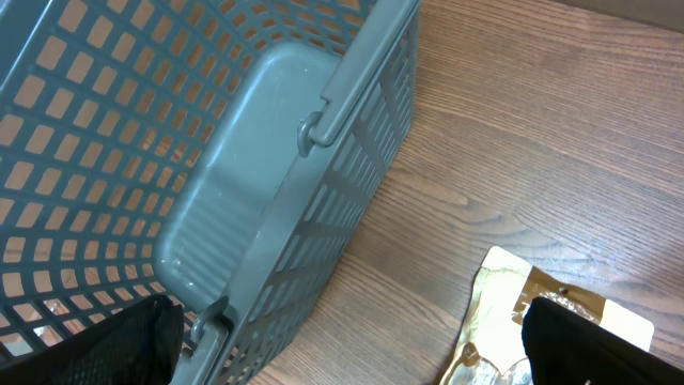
Prompt: Need to know: does aligning with the gray plastic basket seen at [207, 116] require a leftward move of the jaws? Write 1 for yes and 0 for no.
Response: 1

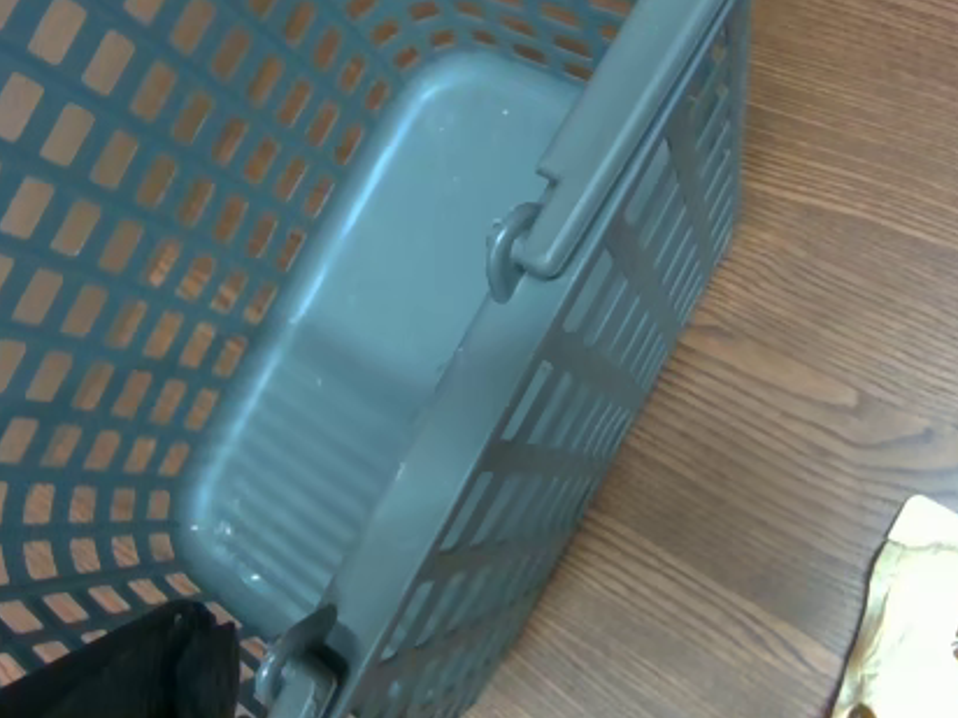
Prompt: Need to know: does aligning with the gray plastic basket seen at [287, 219] require a leftward move of the jaws? Write 1 for yes and 0 for no.
Response: 1

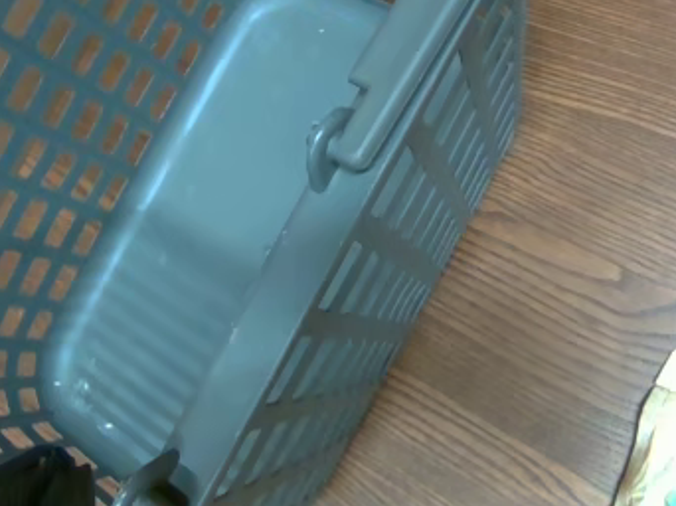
Prompt: Need to know: does aligning with the gray plastic basket seen at [135, 131] require a leftward move of the jaws? Write 1 for yes and 0 for no.
Response: 1

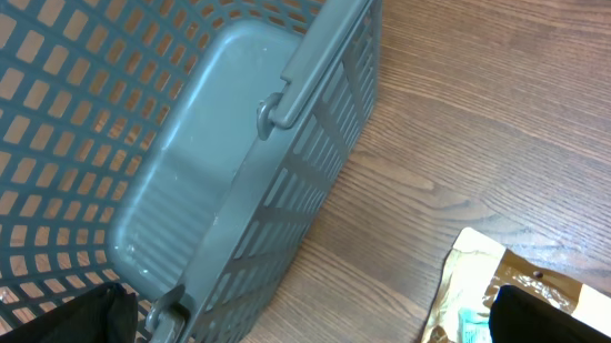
Prompt: Need to know: does aligning with the gray plastic basket seen at [160, 98] require a leftward move of the jaws? Write 1 for yes and 0 for no.
Response: 1

